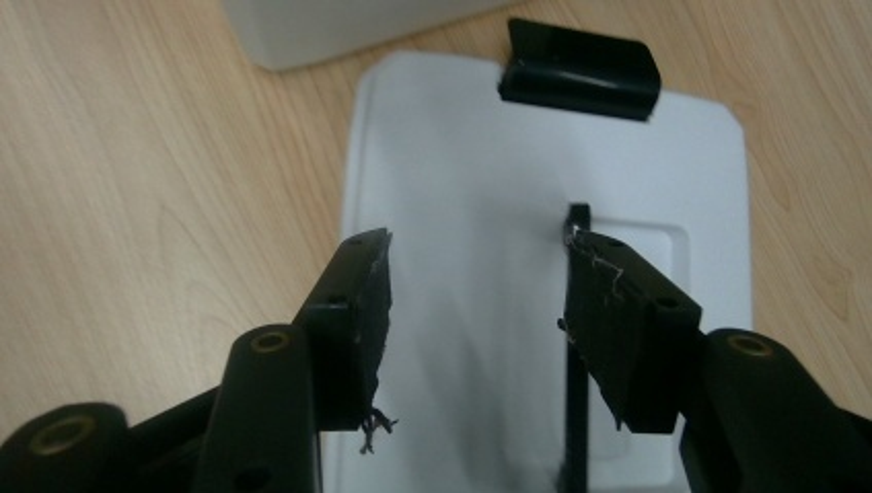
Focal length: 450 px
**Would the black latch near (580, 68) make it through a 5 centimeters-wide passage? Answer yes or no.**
Yes

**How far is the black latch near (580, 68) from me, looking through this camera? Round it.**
18 centimeters

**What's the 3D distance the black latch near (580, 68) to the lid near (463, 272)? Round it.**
9 centimeters

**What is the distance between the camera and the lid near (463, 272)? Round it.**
17 centimeters

